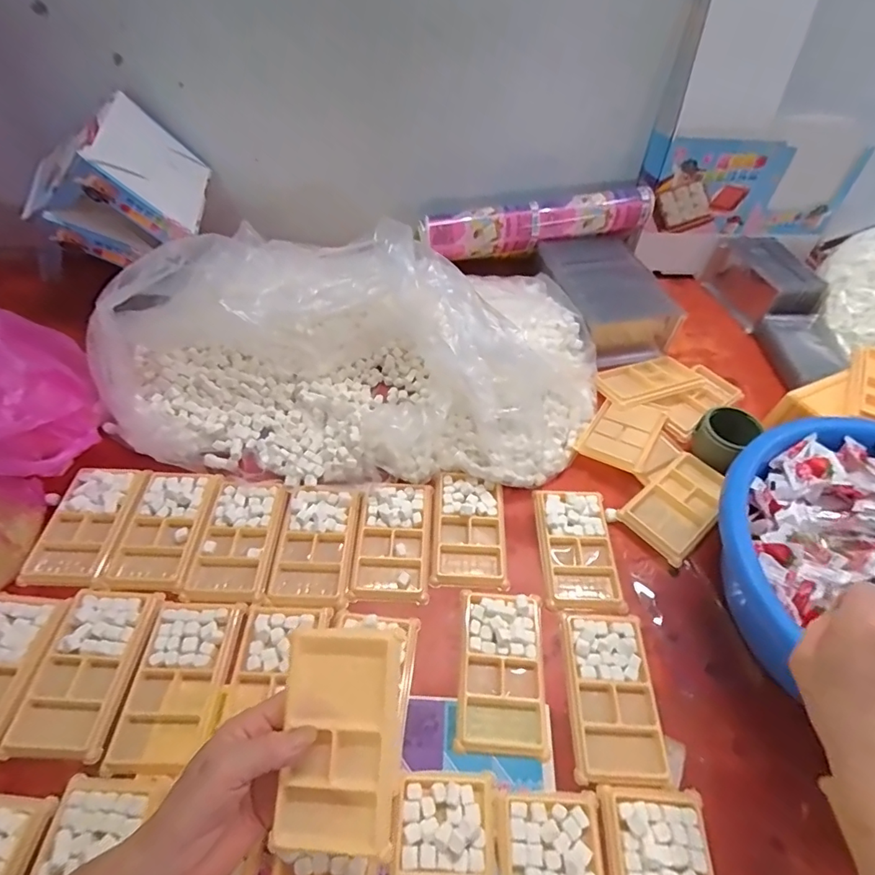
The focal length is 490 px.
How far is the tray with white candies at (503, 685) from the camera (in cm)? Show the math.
Opposite edges: (510, 594), (503, 754)
True size ≈ 14.5 cm
Apparent size = √((510 − 503)² + (754 − 594)²) = 160 px
Depth = focal length × true size ÷ apparent size = 490 × 14.5 ÷ 160 = 44.4 cm
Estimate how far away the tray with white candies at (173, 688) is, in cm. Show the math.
Opposite edges: (209, 604), (146, 775)
True size ≈ 16.0 cm
Apparent size = √((209 − 146)² + (775 − 604)²) = 182 px
Depth = focal length × true size ÷ apparent size = 490 × 16.0 ÷ 182 = 43.1 cm
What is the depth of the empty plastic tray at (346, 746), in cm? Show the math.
Opposite edges: (353, 629), (330, 854)
True size ≈ 15.4 cm
Apparent size = √((353 − 330)² + (854 − 629)²) = 226 px
Depth = focal length × true size ÷ apparent size = 490 × 15.4 ÷ 226 = 33.4 cm
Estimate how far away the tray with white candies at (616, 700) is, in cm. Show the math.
Opposite edges: (608, 615), (623, 785)
True size ≈ 15.2 cm
Apparent size = √((623 − 608)² + (785 − 615)²) = 171 px
Depth = focal length × true size ÷ apparent size = 490 × 15.2 ÷ 171 = 43.6 cm
